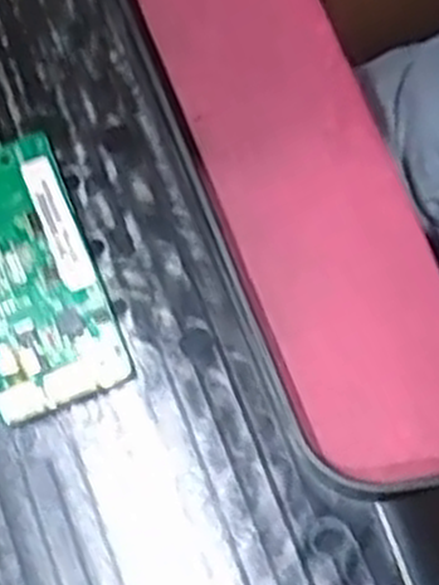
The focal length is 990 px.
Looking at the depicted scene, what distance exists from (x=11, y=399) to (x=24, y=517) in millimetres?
39

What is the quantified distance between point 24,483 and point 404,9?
2.173ft

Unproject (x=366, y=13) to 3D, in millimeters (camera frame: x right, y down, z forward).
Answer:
(124, -233, 846)

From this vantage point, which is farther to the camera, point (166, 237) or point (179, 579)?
point (166, 237)

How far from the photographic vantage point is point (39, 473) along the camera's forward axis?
1.060 ft

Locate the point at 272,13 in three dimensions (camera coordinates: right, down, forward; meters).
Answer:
(0.019, -0.101, 0.368)

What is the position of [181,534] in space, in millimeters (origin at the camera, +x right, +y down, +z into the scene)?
(-12, 77, 311)

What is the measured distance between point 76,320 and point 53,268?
0.85 inches

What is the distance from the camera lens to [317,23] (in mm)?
360

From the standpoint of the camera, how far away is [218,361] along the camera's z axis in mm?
328

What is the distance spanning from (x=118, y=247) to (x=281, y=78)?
3.30 inches

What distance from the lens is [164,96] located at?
0.365 metres

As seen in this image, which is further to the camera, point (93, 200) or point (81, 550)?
point (93, 200)

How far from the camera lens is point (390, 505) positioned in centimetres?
30.6

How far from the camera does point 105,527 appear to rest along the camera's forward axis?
31.6cm

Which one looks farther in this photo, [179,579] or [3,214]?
[3,214]

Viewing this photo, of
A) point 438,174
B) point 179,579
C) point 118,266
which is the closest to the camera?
point 179,579

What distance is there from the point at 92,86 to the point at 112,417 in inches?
4.87

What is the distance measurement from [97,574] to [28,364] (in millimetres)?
72

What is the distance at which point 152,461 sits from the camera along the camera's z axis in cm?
32.0

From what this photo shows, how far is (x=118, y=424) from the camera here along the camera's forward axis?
1.064 feet

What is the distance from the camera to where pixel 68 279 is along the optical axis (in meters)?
0.342

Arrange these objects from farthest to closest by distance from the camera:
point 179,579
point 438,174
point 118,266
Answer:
point 438,174, point 118,266, point 179,579
